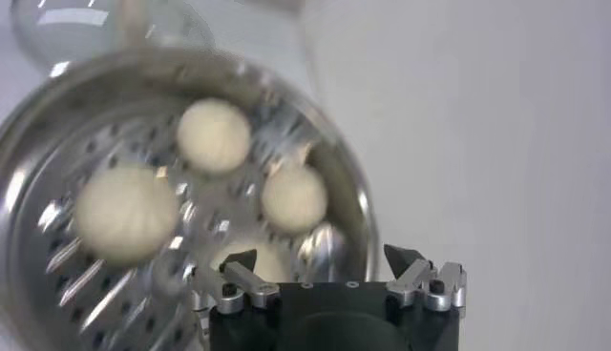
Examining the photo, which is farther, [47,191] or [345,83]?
[345,83]

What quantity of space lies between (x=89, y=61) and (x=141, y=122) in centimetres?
8.5

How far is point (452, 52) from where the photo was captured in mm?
479

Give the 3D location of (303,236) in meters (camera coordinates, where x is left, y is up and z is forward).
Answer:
(0.005, -0.059, 0.340)

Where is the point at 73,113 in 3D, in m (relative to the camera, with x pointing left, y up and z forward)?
(0.190, 0.055, 0.253)

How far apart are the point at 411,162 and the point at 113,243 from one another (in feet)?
1.458

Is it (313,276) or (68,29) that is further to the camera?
(68,29)

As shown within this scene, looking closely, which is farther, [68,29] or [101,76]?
[68,29]

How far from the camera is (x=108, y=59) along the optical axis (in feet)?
0.800

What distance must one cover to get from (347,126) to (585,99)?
377mm

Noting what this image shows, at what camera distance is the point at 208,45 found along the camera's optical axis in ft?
1.964

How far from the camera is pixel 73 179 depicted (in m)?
0.257

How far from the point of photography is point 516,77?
40.8cm

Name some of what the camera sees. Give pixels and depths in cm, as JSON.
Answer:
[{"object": "steamer", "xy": [57, 287], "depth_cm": 22.1}, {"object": "baozi", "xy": [127, 212], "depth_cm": 22.8}]

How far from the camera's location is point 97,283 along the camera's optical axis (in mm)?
235

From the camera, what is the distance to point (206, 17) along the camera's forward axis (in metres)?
0.628

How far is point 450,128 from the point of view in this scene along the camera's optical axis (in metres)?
0.478

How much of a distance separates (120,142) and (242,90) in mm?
129
